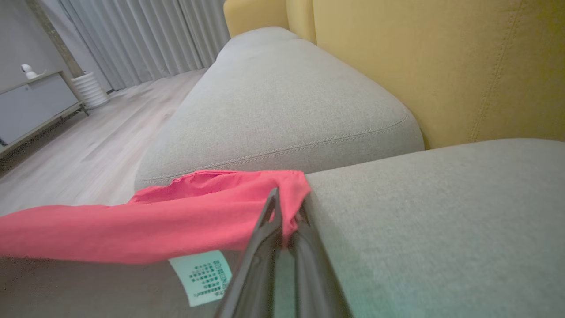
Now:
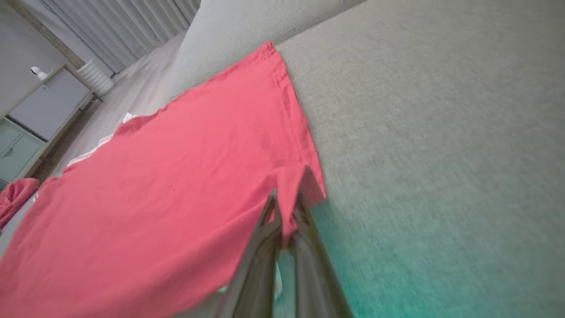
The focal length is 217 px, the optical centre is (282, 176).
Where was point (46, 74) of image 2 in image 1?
[36, 74]
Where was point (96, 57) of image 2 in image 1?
[98, 70]
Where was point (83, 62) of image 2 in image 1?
[82, 72]
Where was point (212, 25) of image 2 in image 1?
[223, 97]
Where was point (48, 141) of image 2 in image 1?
[8, 144]
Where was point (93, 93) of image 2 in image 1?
[81, 105]
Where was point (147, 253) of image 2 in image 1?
out of view
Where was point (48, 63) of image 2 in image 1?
[44, 64]
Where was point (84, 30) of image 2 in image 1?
[96, 43]
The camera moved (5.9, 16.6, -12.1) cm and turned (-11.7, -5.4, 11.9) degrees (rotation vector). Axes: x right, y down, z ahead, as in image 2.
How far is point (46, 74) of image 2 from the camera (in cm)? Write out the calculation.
Same point in image 1: (36, 74)
Lens distortion: too large to triangulate
Estimated depth ≈ 205.0 cm
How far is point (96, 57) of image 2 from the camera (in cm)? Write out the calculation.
Same point in image 1: (98, 70)
Lens distortion: too large to triangulate
Estimated depth ≈ 305.2 cm
